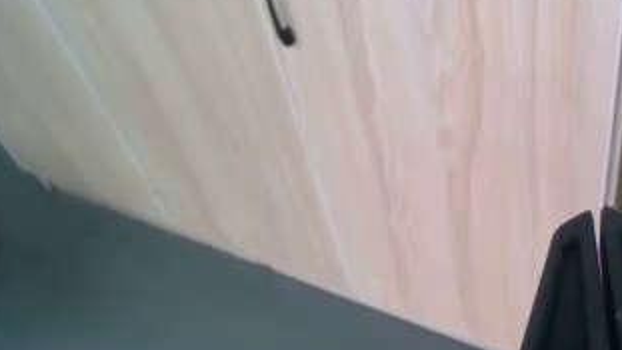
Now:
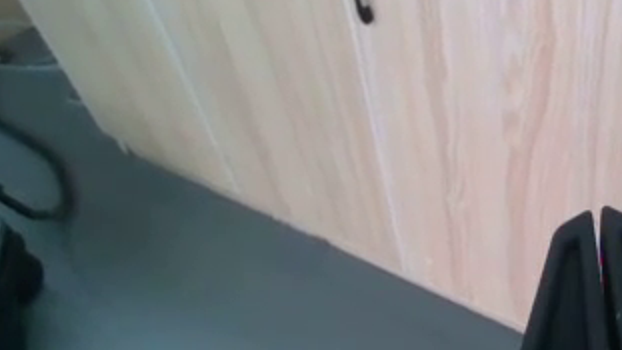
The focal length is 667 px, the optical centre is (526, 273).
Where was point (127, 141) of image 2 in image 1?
[48, 176]
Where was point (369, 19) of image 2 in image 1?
[290, 41]
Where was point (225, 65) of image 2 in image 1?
[144, 94]
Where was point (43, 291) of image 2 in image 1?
out of view
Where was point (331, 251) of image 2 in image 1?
[275, 277]
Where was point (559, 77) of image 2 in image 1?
[491, 91]
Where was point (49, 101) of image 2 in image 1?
out of view
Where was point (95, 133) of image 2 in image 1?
[13, 169]
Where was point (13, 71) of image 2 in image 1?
out of view
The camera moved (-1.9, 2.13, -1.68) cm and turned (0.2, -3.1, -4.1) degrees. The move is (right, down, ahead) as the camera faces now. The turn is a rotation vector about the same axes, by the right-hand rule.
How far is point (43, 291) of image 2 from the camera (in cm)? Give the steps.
Same point in image 1: out of view, so can't triangulate
Estimated depth ≈ 109.9 cm
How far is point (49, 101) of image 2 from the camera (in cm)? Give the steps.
Same point in image 1: out of view, so can't triangulate
Estimated depth ≈ 135.3 cm
